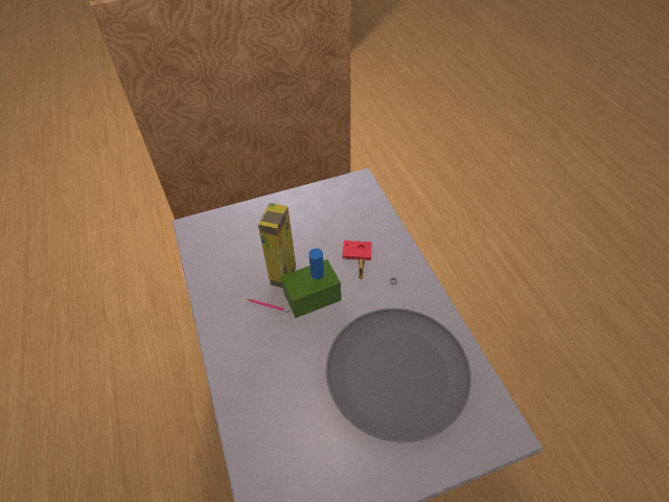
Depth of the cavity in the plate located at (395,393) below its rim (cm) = 2.0
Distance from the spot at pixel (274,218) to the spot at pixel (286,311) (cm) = 21.6
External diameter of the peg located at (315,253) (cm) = 2.9
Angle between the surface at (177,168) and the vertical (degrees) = 0
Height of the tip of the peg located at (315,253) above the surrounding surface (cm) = 6.8
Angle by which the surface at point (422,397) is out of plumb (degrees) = 90
